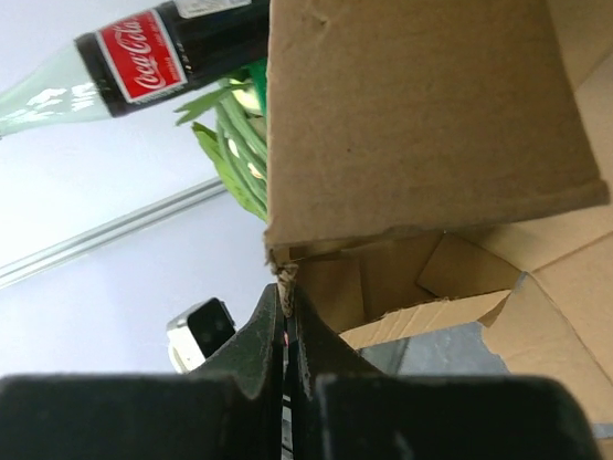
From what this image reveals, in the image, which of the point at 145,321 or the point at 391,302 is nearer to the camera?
the point at 391,302

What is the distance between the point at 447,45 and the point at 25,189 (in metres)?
0.773

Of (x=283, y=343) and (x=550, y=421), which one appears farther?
(x=283, y=343)

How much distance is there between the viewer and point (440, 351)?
419 mm

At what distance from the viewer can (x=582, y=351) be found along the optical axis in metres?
0.189

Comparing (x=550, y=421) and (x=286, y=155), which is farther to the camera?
(x=286, y=155)

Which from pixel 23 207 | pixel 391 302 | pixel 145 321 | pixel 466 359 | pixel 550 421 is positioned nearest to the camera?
pixel 550 421

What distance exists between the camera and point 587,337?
0.186 meters

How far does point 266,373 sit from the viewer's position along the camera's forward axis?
0.254ft

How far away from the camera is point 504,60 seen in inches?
3.50

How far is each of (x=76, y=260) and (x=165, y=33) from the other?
0.681 m

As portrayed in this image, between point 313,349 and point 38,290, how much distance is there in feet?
2.950

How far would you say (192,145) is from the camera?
779mm

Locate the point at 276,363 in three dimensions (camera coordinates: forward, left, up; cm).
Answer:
(8.7, 0.6, -2.7)

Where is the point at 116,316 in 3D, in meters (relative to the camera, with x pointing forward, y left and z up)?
(0.805, 0.363, -0.166)

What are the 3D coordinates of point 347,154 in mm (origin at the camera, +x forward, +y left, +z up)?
(87, -8, 15)

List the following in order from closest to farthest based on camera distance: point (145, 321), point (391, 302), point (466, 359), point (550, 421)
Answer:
1. point (550, 421)
2. point (391, 302)
3. point (466, 359)
4. point (145, 321)

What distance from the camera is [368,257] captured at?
0.223m

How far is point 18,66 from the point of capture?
507mm

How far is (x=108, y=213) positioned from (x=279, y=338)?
84.6 centimetres

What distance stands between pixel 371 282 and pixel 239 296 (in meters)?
0.631

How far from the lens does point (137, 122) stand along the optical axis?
2.198ft

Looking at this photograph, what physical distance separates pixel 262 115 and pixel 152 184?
1.515 feet
